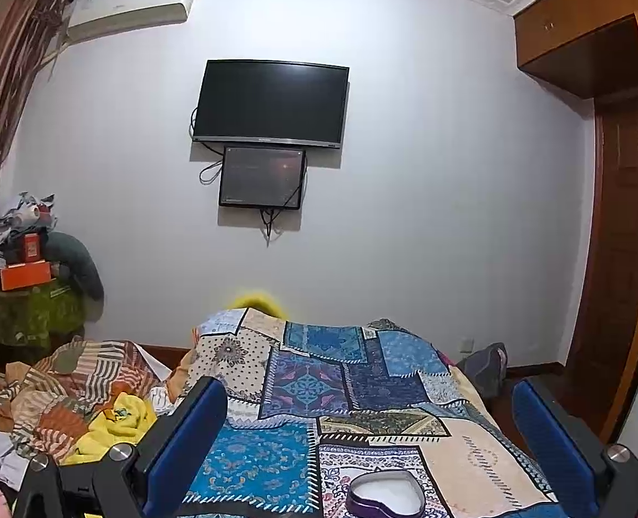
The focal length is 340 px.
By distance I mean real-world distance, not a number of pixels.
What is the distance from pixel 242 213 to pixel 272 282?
382 millimetres

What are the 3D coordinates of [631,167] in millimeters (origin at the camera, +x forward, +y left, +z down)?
(1369, -1859, -622)

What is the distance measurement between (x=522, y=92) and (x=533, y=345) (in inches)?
67.50

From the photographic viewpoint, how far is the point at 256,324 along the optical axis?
1.017m

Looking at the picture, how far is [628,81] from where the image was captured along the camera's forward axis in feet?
3.945

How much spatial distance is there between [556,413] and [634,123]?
7.869 ft

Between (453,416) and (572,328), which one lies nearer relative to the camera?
(453,416)

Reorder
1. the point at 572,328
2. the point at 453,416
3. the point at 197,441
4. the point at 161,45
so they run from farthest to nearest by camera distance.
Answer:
the point at 572,328, the point at 161,45, the point at 453,416, the point at 197,441

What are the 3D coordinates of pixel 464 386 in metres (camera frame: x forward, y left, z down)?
(0.875, -0.414, 0.370)

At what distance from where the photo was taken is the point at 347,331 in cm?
113.3

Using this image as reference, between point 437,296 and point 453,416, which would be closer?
point 453,416

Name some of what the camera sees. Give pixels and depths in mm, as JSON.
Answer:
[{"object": "purple heart-shaped tin", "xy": [386, 499], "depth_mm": 351}, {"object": "patchwork bedspread", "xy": [279, 458], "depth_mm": 478}, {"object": "TV", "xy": [269, 103], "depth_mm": 1548}]

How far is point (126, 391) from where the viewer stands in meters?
0.913

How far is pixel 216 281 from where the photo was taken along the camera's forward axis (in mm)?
1710

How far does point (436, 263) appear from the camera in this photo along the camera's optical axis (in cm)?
179.4

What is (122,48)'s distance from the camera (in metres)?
1.499

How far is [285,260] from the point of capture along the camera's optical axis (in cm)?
172.8

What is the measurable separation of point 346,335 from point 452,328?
3.375 ft
